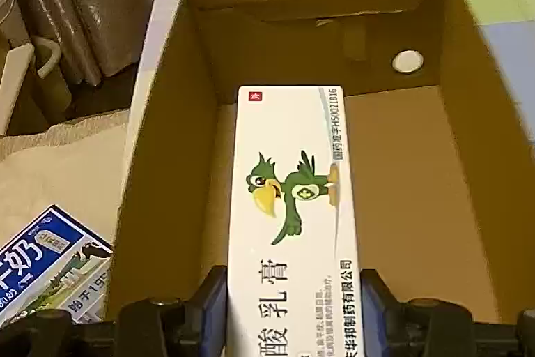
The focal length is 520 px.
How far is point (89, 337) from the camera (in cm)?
9.3
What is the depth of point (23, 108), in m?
1.172
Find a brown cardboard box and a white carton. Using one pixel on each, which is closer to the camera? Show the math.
Brown cardboard box: at (455, 217), depth ≈ 37.8 cm
White carton: at (293, 337), depth ≈ 13.4 cm
Compare the depths: 13.4 < 37.8
Closer to the camera: white carton
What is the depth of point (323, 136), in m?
0.172
